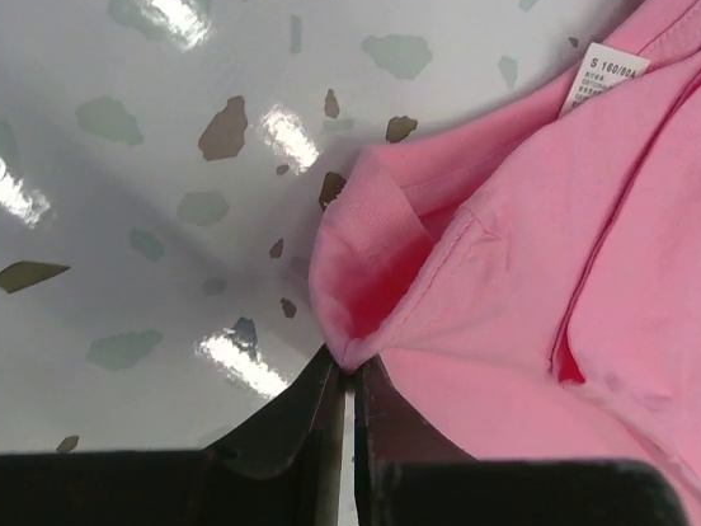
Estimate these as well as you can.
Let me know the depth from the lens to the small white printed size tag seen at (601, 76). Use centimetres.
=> About 17.8 centimetres.
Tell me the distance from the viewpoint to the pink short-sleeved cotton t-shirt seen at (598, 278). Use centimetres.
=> About 20.5 centimetres.
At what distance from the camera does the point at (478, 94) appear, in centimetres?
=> About 17.6 centimetres.
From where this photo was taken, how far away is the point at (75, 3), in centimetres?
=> About 13.0 centimetres.
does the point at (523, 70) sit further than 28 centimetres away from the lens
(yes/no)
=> No.
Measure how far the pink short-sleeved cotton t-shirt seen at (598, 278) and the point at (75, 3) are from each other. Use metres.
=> About 0.205 metres.
